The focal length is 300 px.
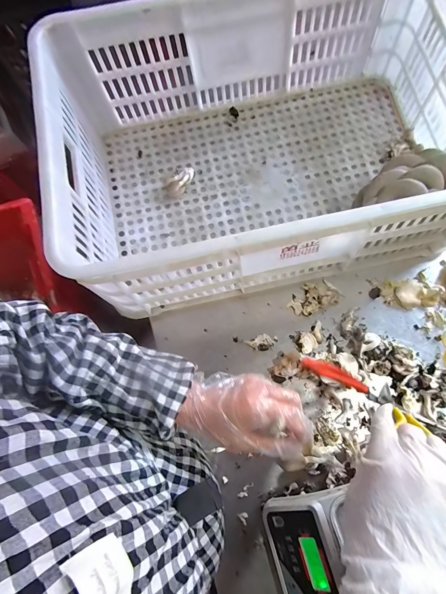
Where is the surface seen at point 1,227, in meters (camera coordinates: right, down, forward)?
(-0.559, -0.165, 0.865)

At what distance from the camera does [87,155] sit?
548mm

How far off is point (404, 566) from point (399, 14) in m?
0.75

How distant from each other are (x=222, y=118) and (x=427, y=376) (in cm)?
60.2

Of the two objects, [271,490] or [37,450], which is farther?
[271,490]

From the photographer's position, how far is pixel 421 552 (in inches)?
6.24

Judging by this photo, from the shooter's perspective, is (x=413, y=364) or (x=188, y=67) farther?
(x=188, y=67)

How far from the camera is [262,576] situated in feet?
1.25

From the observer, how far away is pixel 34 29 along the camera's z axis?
0.49 metres

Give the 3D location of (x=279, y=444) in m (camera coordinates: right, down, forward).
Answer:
(0.061, 0.160, 0.296)

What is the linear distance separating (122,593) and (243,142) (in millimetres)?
654

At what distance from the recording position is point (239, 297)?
0.51 meters

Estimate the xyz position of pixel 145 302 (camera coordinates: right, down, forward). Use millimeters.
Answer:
(-113, 14, 468)

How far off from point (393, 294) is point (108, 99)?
0.61 m

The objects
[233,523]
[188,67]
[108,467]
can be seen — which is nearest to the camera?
[108,467]

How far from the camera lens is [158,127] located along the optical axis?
2.135ft

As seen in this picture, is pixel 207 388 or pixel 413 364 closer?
pixel 207 388

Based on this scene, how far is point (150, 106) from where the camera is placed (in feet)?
2.06

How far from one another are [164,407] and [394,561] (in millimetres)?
227

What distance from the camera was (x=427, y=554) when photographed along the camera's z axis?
15.9 cm

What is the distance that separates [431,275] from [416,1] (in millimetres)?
429

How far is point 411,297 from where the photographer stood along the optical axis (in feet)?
1.53

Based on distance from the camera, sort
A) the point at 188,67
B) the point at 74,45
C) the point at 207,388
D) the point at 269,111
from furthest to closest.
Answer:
the point at 269,111
the point at 188,67
the point at 74,45
the point at 207,388
